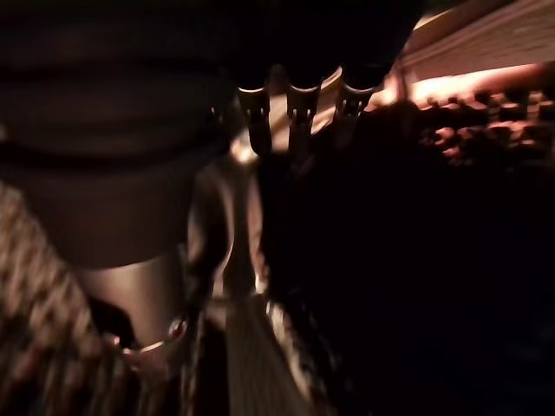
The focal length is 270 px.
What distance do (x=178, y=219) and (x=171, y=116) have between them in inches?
1.33

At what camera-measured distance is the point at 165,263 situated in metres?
0.094

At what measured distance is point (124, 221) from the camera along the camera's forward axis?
0.077 metres

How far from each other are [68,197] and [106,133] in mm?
21

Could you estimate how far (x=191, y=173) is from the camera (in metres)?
0.078

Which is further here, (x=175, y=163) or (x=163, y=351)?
(x=163, y=351)

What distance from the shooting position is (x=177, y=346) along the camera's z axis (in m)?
0.112

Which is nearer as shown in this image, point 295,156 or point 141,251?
point 141,251

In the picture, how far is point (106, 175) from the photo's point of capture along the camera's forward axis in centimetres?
6.5

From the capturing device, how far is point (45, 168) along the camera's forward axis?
0.064 meters

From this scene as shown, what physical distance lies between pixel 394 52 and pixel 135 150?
7.4 cm

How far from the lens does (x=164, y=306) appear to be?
102 mm

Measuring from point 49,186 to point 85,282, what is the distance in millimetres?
40

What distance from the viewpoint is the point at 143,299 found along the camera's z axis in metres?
0.096

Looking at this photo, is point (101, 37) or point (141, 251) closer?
point (101, 37)

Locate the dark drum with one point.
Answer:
(486, 105)

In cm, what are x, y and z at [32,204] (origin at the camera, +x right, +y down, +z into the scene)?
(-6.2, -0.4, 7.4)

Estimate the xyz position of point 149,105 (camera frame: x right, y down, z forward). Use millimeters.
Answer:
(-25, -25, 60)
